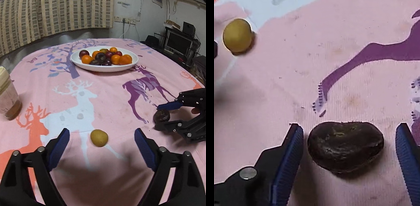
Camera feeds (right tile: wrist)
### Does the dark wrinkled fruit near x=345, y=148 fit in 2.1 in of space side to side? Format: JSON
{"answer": true}

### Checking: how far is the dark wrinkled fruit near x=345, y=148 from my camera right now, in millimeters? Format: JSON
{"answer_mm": 98}

